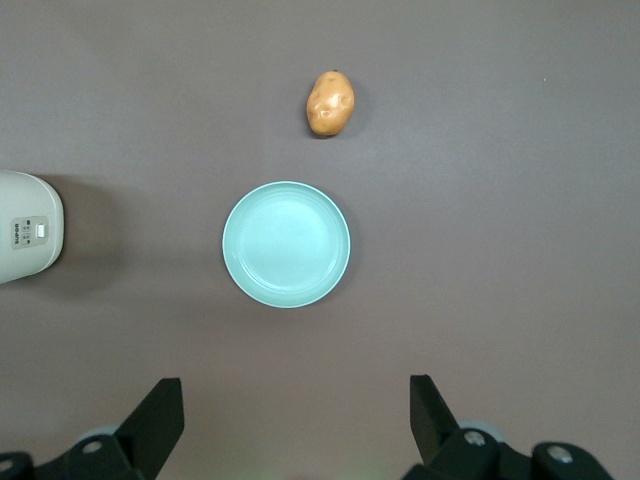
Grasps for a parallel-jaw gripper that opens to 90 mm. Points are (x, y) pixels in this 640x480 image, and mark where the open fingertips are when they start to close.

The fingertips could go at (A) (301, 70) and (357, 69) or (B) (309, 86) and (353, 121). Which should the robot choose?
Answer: B

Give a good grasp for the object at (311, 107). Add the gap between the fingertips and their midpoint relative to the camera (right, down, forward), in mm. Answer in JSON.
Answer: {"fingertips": [[301, 105], [359, 105]], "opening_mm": 87, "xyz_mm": [9, -202, 575]}

